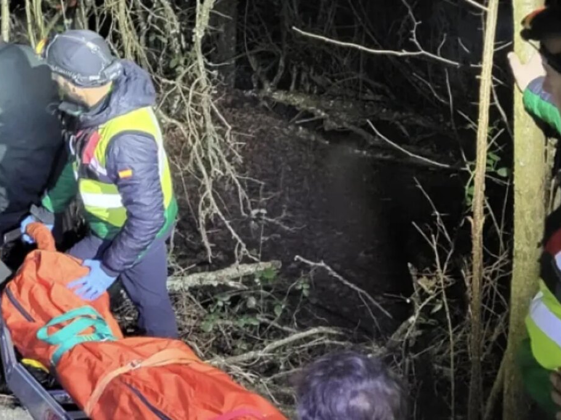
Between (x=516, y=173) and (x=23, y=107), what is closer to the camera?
(x=516, y=173)

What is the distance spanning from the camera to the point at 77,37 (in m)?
2.94

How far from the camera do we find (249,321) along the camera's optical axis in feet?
14.4

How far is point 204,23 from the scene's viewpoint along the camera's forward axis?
454cm

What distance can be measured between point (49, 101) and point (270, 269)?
1.72 m

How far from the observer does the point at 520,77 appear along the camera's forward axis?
2.33 m

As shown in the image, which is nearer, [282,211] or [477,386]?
[477,386]

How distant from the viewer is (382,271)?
17.8 ft

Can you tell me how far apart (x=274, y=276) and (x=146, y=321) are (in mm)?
1508

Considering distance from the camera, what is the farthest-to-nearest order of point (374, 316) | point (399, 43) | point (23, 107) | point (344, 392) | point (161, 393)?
point (399, 43) → point (374, 316) → point (23, 107) → point (161, 393) → point (344, 392)

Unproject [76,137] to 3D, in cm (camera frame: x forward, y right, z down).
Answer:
(308, -76, -27)

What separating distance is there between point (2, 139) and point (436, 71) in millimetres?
5381

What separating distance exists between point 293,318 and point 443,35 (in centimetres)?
342

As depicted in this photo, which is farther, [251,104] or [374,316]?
[251,104]

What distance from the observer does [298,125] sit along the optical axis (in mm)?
8115

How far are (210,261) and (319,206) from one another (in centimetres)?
135

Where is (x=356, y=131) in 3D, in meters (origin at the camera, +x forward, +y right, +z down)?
(7.39, 0.69, -0.70)

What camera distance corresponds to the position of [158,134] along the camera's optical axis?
3.01m

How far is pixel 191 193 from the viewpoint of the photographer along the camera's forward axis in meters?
6.21

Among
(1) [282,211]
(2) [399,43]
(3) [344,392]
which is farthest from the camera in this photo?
(2) [399,43]

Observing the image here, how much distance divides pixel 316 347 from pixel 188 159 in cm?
217

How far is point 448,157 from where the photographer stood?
684 cm

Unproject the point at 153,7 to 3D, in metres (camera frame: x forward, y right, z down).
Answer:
(4.95, -0.77, -1.22)
